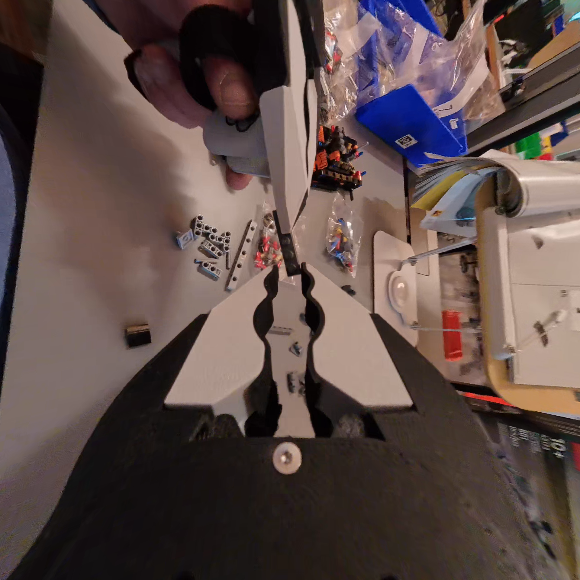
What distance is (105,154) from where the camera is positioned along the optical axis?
0.670ft

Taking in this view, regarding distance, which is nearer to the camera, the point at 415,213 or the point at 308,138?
the point at 308,138

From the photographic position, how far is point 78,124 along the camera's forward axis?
19.4cm

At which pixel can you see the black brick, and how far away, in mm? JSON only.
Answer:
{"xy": [137, 335], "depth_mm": 203}

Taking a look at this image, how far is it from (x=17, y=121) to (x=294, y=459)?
308 mm

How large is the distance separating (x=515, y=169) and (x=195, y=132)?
0.383 meters

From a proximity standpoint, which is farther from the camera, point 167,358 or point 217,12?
point 217,12

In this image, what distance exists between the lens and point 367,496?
44 mm

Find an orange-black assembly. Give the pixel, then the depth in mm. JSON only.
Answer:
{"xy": [339, 160], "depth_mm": 333}

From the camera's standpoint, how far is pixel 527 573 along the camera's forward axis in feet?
0.125

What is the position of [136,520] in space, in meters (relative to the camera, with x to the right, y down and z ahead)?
(-0.026, 0.039, 0.041)

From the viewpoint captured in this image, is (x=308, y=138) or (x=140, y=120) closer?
(x=308, y=138)

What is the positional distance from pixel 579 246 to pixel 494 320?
154mm

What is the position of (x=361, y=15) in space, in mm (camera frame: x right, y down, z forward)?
(125, -480, 425)

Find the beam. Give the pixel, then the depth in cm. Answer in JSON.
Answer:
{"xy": [289, 251], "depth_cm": 14.1}

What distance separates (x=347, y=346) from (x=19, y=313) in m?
0.219

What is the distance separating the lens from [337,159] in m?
0.331

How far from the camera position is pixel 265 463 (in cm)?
4.9

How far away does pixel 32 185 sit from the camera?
6.87 inches

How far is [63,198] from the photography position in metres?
0.185
